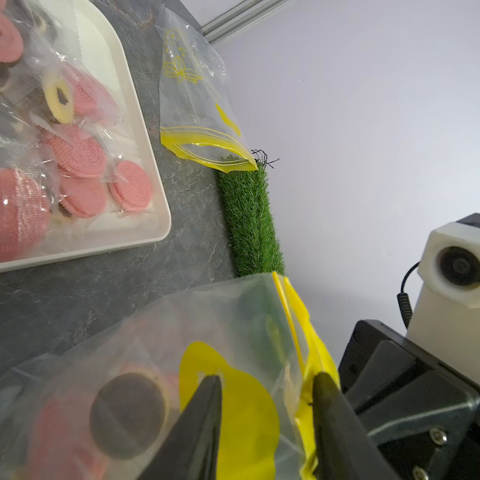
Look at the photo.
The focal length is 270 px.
Q: What left-right shift would put the TCP in line with the ziploc bag at <201, 134>, in inches? Reply in plain English.
A: Something like 3.2 inches to the left.
Q: Where is the tray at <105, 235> left-right relative to the gripper fingers, and how far, in inches? Reply in plain English.
A: My estimate is 5.1 inches to the left.
Q: So is the pink cookie at <131, 191> left of the fingers, or right of them? Reply in plain English.
A: Left, that's it.
Q: With 5 inches more along my pointing direction, would I still be short of the pink cookie at <131, 191>? Write 1 for yes and 0 for no.
A: 1
Q: What is the projected distance from the fingertips to the tray along the approach direction, in inches? Reply in plain English.
A: Around 5.5 inches forward.
Q: Wrist camera view: which way, up or down, to aim the gripper at the ziploc bag at <201, 134>? Reply in plain English.
A: Up, as the camera sees it.
